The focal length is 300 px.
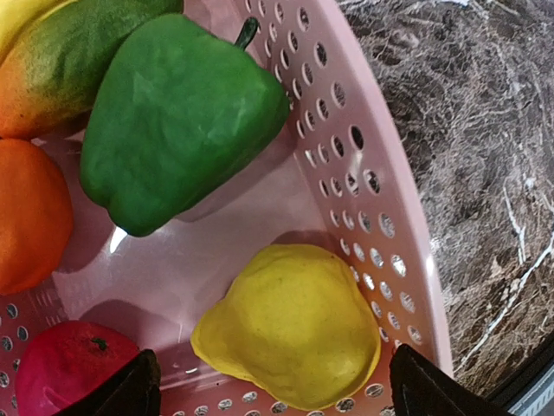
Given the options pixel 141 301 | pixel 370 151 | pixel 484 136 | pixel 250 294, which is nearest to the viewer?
pixel 370 151

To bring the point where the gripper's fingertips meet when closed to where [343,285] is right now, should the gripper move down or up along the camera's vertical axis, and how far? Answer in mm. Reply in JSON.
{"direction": "up", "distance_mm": 26}

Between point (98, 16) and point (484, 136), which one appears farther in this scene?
point (484, 136)

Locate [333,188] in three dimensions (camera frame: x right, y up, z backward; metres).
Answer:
(0.027, 0.009, -0.124)

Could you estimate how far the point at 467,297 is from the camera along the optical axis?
17.4cm

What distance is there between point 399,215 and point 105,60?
0.128 meters

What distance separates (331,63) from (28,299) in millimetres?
207

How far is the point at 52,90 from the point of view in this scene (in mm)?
99

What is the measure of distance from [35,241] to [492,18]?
35.3 centimetres

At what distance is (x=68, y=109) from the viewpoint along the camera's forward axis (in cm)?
11.4

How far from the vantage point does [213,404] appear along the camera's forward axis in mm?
137

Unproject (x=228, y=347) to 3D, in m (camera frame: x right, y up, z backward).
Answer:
(-0.017, -0.057, -0.113)

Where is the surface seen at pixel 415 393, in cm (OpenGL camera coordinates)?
(4.5, -5.7, -7.2)

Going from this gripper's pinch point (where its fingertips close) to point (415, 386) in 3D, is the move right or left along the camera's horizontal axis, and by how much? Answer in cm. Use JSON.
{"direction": "right", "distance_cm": 4.2}

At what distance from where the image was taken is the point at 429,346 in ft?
0.278

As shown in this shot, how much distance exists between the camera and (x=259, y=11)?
122mm

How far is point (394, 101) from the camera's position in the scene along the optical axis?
163 mm

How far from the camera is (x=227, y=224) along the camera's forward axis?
0.154 metres

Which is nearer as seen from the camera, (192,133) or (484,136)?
(192,133)

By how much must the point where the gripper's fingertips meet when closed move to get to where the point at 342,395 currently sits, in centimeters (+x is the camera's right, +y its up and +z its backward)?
(2.4, -1.5, 0.0)

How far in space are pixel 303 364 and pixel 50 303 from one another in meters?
0.157

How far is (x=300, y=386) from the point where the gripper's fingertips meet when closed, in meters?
0.013

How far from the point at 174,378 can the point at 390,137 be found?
0.170m

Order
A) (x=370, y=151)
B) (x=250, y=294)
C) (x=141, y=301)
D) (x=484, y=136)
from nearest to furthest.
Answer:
(x=370, y=151) < (x=250, y=294) < (x=141, y=301) < (x=484, y=136)

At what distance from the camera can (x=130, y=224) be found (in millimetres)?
101

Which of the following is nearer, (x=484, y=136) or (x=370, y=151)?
(x=370, y=151)

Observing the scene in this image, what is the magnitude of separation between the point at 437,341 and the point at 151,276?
0.455 feet
